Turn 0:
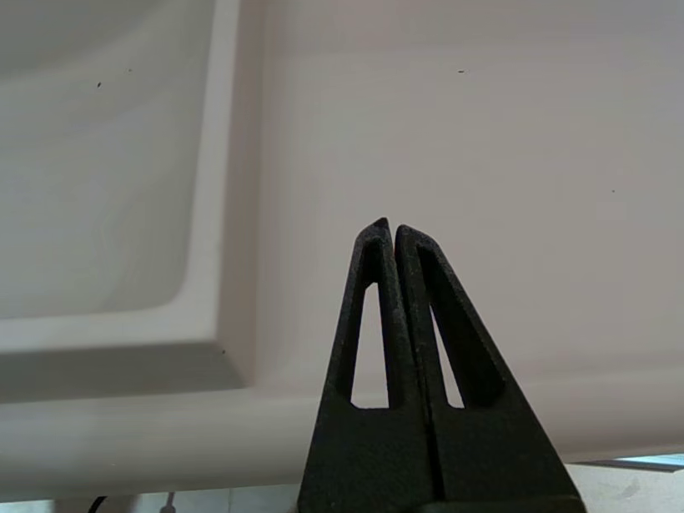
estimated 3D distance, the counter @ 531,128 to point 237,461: 246 mm.
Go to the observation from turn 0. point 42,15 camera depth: 407 mm.
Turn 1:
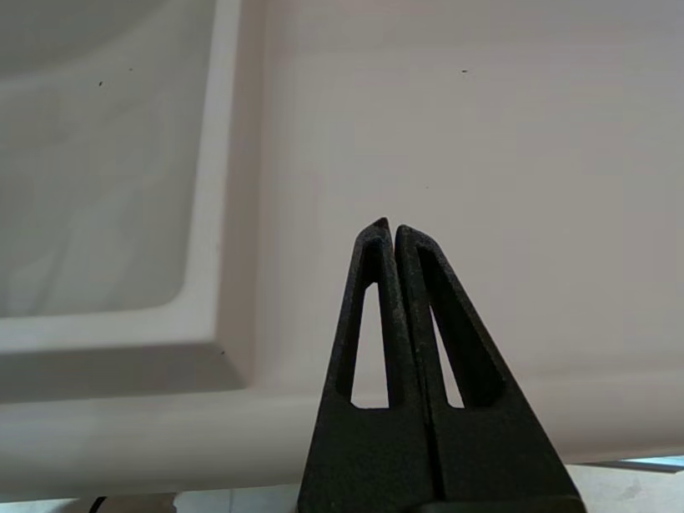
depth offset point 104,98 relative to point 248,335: 156 mm.
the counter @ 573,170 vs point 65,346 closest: Point 65,346.
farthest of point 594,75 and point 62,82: Point 62,82.
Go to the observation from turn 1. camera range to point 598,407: 229 mm.
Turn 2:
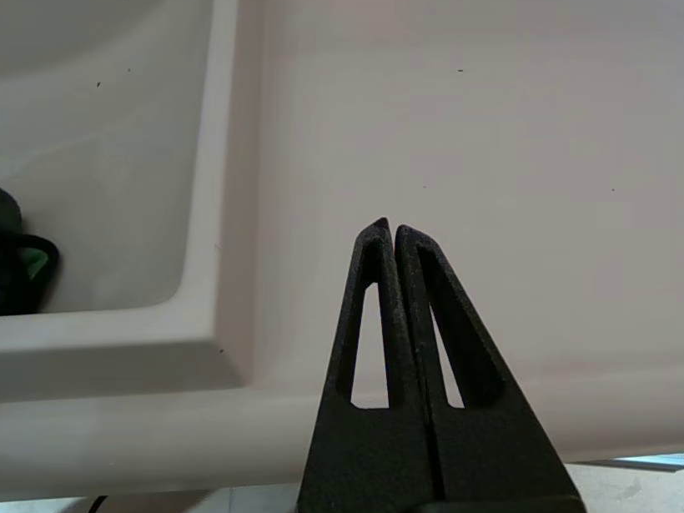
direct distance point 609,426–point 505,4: 291 mm.
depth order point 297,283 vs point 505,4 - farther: Point 505,4.
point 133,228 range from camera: 330 mm.
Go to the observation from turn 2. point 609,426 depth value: 228 mm.
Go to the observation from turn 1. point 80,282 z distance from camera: 319 mm.
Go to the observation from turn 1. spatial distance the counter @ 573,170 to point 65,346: 269 mm.
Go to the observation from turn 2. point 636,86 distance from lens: 330 mm.
